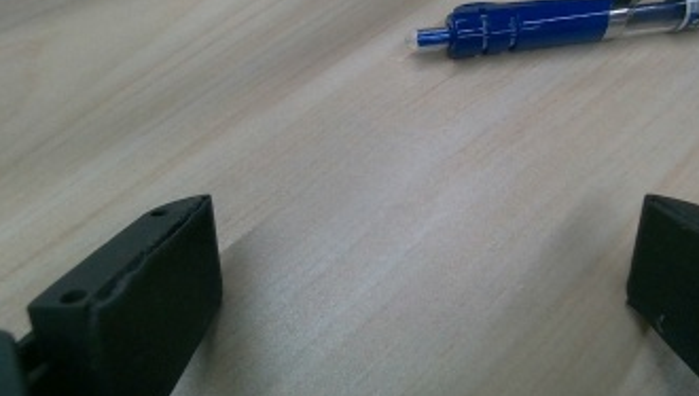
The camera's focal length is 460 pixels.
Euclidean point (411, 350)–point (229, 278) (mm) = 42
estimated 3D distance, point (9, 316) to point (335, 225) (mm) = 72
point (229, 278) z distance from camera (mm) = 104
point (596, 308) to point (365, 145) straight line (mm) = 65
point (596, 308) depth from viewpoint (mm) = 95
